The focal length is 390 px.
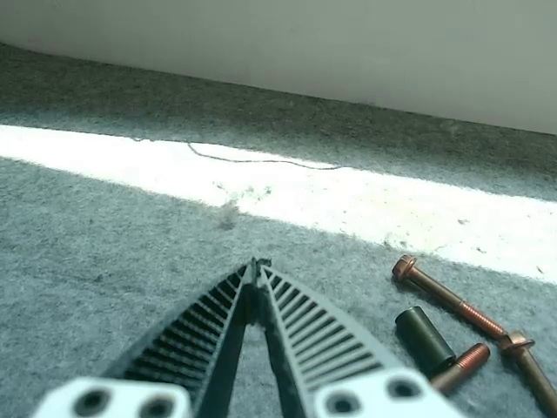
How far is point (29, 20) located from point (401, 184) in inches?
18.28

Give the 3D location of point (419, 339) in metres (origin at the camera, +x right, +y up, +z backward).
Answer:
(0.081, -0.075, -0.226)

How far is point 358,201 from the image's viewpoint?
1.079ft

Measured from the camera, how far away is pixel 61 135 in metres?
0.360

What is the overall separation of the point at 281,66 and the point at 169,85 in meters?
0.129

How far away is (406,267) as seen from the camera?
262mm

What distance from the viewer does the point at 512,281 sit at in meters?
0.280

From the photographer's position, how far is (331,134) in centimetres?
40.2

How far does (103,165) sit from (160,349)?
11.18 inches

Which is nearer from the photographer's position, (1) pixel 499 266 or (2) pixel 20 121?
(1) pixel 499 266

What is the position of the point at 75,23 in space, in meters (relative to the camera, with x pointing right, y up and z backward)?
(-0.235, 0.214, -0.453)

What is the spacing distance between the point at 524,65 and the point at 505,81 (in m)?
0.022

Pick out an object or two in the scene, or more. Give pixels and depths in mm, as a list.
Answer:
- pale wall (348, 52): 422 mm

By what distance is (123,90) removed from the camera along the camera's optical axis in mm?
429

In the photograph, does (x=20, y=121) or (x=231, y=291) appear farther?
(x=20, y=121)

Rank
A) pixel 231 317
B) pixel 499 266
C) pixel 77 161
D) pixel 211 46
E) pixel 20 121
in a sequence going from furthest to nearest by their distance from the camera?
1. pixel 211 46
2. pixel 20 121
3. pixel 77 161
4. pixel 499 266
5. pixel 231 317

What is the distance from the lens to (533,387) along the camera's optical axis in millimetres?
218

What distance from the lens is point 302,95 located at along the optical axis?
460 millimetres
